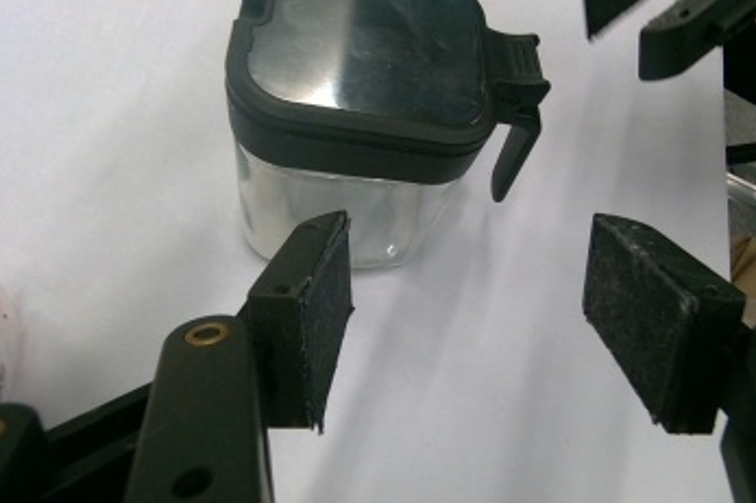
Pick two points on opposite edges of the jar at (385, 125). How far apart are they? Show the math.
Real size ≈ 9.4 cm
Endpoints: (232, 125), (539, 125)
Apparent size = 539 − 232 = 307 px
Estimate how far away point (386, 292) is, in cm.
19.4
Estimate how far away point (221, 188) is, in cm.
19.6
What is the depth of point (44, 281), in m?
0.162
